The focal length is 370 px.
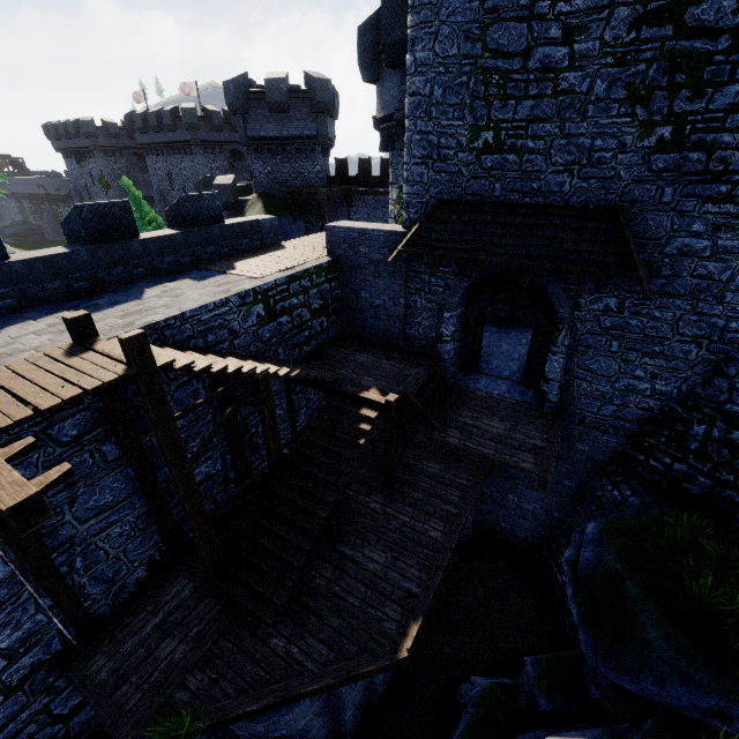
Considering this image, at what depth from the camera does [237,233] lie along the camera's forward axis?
42.5ft

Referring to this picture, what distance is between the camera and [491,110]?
28.5 ft

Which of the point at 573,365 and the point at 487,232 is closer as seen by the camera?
the point at 487,232

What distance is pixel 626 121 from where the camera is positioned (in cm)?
759

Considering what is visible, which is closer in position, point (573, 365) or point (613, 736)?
point (613, 736)

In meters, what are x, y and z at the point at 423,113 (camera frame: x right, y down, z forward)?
(1.37, -6.54, 9.45)

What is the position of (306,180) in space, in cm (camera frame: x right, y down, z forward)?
(-459, -1377, 2695)

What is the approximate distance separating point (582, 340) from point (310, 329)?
7.98 m

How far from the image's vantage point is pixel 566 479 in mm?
11727

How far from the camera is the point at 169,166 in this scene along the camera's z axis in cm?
4212

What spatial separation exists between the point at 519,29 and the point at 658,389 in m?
8.91

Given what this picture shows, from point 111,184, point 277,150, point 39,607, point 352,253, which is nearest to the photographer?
point 39,607

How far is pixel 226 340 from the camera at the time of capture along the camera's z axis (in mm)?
9344

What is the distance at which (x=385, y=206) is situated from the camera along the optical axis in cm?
2662

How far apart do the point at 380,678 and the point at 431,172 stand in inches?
517

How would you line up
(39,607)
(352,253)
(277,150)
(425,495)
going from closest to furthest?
1. (39,607)
2. (425,495)
3. (352,253)
4. (277,150)

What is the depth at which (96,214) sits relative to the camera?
9.48m

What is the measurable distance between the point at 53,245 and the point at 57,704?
79078 millimetres

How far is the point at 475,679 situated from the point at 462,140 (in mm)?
13887

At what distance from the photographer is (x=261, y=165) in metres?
26.5

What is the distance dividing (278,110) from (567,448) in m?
26.2

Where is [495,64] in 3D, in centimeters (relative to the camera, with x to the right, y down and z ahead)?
(283, -683, 827)

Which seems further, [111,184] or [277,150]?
[111,184]
